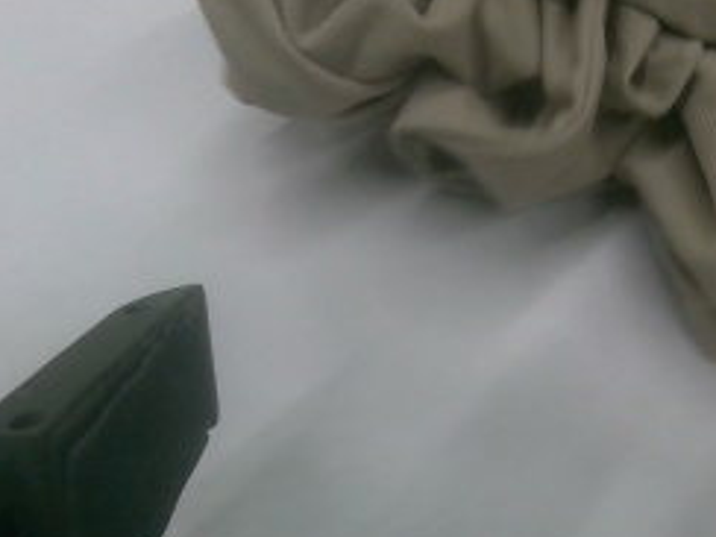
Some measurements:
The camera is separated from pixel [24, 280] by 6 in.
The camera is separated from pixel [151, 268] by 6 in.
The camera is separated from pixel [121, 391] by 3 in.
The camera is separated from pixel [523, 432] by 5 in.
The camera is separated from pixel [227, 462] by 5 in.
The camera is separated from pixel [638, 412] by 5 in.
